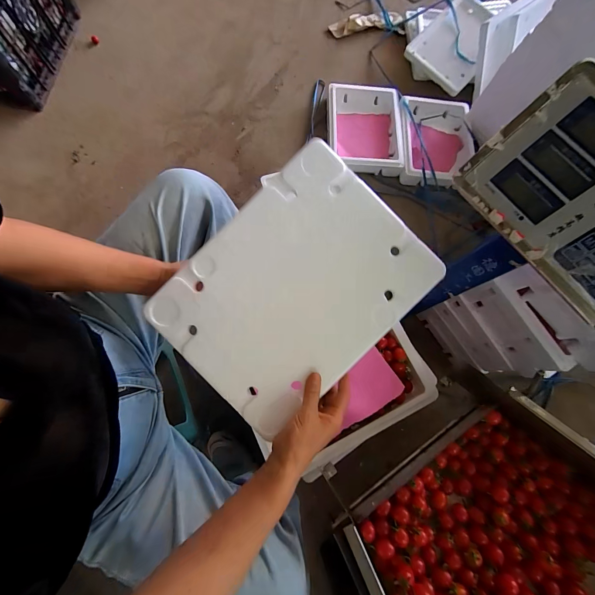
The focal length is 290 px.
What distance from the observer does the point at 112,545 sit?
38.4 centimetres

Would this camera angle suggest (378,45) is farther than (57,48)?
Yes

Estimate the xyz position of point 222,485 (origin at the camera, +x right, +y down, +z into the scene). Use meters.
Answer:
(-0.121, 0.304, 0.470)

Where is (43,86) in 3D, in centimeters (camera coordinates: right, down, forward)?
(-87.2, -72.7, 99.8)

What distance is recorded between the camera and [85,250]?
1.278 ft

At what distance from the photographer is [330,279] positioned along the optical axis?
0.413 metres

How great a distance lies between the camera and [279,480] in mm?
333

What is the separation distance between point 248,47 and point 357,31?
454mm

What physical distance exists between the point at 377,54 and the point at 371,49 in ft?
0.125

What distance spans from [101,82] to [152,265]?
1.146 meters

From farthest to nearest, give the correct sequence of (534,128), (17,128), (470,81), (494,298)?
(470,81) > (17,128) > (494,298) > (534,128)

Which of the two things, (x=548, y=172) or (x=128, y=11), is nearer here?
(x=548, y=172)

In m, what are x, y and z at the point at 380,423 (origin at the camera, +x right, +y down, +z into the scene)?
(0.153, 0.232, 0.533)

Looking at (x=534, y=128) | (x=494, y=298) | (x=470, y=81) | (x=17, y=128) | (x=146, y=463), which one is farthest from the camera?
(x=470, y=81)

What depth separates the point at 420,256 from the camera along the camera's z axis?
0.400m

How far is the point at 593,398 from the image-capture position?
836 mm

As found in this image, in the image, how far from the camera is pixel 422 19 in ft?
3.922

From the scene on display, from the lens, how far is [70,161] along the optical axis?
37.75 inches

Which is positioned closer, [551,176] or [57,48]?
[551,176]

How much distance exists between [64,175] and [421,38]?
1367 mm

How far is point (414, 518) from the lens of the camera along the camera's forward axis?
0.424 meters

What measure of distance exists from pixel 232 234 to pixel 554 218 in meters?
0.381

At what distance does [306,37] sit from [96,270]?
1.343 m
